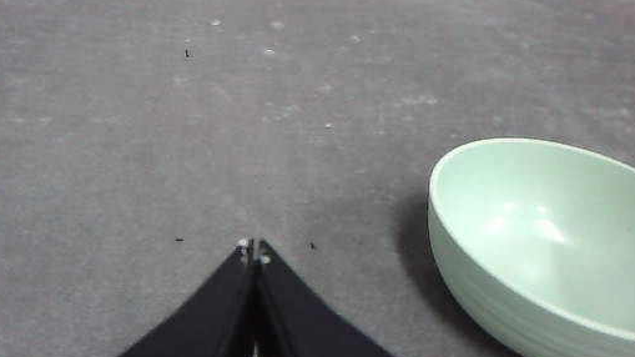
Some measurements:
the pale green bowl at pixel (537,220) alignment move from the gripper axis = 0.16 m to the right, then 0.08 m down
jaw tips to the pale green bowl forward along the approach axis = 0.17 m
